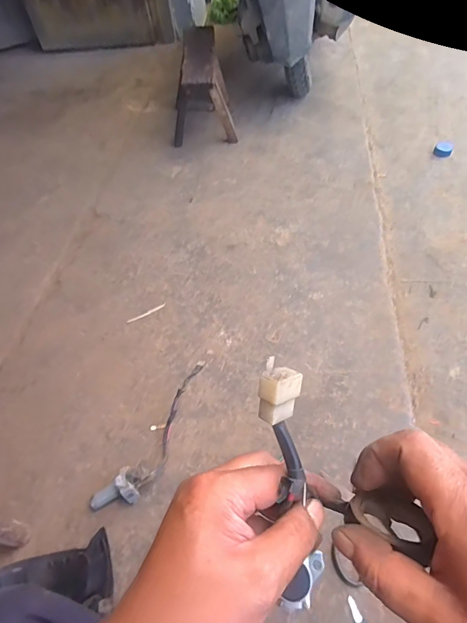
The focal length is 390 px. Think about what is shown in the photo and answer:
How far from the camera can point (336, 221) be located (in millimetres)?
1200

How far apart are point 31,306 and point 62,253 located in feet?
0.651

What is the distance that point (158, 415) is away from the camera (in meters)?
0.839

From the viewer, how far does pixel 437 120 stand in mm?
1602

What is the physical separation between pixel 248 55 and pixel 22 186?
1142mm

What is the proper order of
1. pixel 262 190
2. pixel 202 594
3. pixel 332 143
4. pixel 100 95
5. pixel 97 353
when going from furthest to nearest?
pixel 100 95 → pixel 332 143 → pixel 262 190 → pixel 97 353 → pixel 202 594

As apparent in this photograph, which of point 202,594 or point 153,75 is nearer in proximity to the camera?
point 202,594

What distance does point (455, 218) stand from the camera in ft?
4.005

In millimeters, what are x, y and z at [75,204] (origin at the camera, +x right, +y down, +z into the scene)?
(-553, -374, 1360)

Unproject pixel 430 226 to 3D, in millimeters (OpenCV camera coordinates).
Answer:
(609, -263, 1204)

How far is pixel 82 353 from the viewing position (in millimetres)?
955

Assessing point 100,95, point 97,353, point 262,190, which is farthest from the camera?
point 100,95

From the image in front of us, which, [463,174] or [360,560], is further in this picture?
[463,174]

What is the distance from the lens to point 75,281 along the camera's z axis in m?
1.127

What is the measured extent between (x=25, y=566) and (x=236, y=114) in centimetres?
168.2

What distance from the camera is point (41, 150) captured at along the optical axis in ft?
5.157

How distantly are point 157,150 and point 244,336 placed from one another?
99.6 cm

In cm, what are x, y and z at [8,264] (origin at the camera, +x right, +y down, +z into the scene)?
(-69.4, -14.3, 120.1)

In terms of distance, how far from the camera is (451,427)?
0.822 m

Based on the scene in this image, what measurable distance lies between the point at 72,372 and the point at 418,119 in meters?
1.636

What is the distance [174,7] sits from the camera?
220.2cm

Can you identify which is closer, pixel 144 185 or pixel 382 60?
pixel 144 185

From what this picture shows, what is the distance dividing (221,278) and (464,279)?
2.162ft
